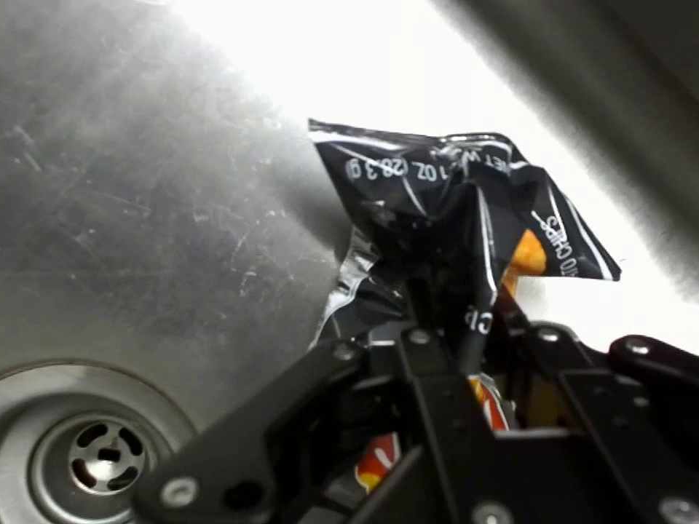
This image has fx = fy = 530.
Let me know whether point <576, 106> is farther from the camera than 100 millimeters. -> Yes.
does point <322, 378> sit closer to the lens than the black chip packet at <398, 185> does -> Yes.
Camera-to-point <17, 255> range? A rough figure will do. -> 203 millimeters.
